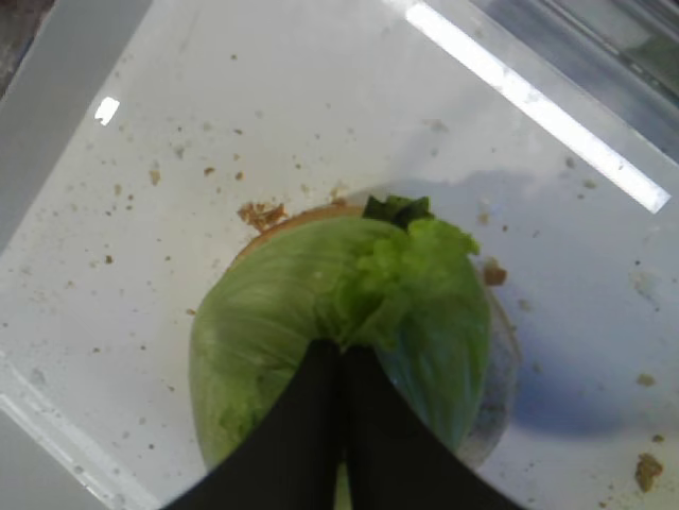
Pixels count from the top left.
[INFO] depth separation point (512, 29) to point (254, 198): 0.9 in.
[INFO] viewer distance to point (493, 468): 6.3 in.
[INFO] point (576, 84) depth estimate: 5.5 in.
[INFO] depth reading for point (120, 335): 7.1 in.
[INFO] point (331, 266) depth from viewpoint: 4.9 in.
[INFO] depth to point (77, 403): 7.5 in.
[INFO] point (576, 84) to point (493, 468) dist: 4.5 in.
